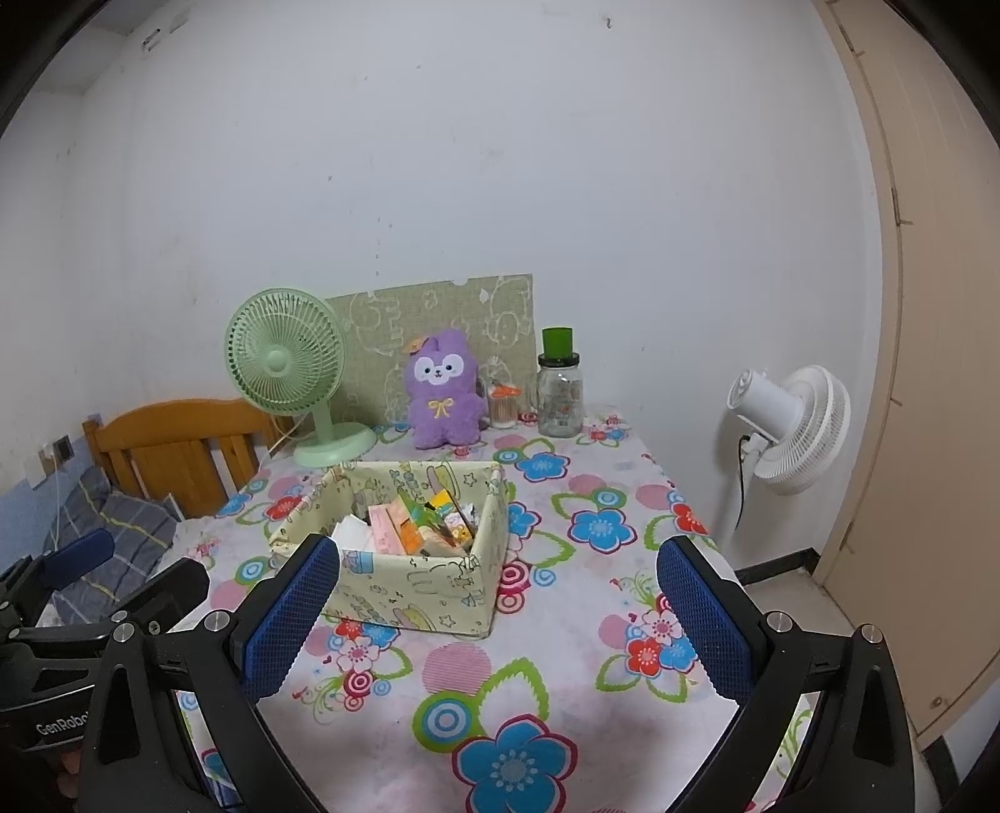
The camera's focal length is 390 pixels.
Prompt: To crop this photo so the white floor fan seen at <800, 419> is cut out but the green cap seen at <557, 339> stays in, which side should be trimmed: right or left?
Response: Right.

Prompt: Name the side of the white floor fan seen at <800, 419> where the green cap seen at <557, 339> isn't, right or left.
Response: Right.

